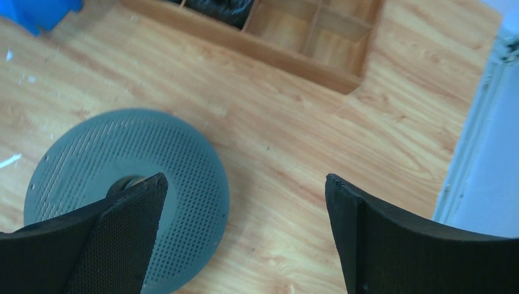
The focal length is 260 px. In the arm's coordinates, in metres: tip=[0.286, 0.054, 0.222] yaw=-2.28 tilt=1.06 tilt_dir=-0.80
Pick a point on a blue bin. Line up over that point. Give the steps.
Blue bin: at (37, 15)
Where the gripper would land: (229, 187)
Error right in the image ~ -0.235 m
Error up in the image ~ 0.203 m
Image right, in the arm's axes = (cos(yaw), sin(yaw)) = (cos(-2.28), sin(-2.28)) = (-0.651, -0.759)
Image up, in the arm's axes = (-sin(yaw), cos(yaw)) = (0.759, -0.651)
Move = error right * image right + error up * image up = -0.235 * (-0.651, -0.759) + 0.203 * (0.759, -0.651) = (0.307, 0.046) m
New position = tip + move = (0.286, 0.054) + (0.307, 0.046) = (0.593, 0.100) m
Length of the move = sqrt(0.307**2 + 0.046**2) = 0.310 m
Lined up before the move (within 0.02 m)? 0.310 >= 0.02, so no
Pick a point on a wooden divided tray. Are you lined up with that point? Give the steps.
Wooden divided tray: at (307, 36)
Where the gripper would land: (229, 187)
Error right in the image ~ 0.103 m
Error up in the image ~ 0.207 m
Image right, in the arm's axes = (cos(yaw), sin(yaw)) = (cos(-2.28), sin(-2.28)) = (-0.651, -0.759)
Image up, in the arm's axes = (-sin(yaw), cos(yaw)) = (0.759, -0.651)
Move = error right * image right + error up * image up = 0.103 * (-0.651, -0.759) + 0.207 * (0.759, -0.651) = (0.090, -0.213) m
New position = tip + move = (0.286, 0.054) + (0.090, -0.213) = (0.376, -0.159) m
Length of the move = sqrt(0.090**2 + (-0.213)**2) = 0.231 m
Lined up (within 0.02 m)? 0.231 >= 0.02, so no
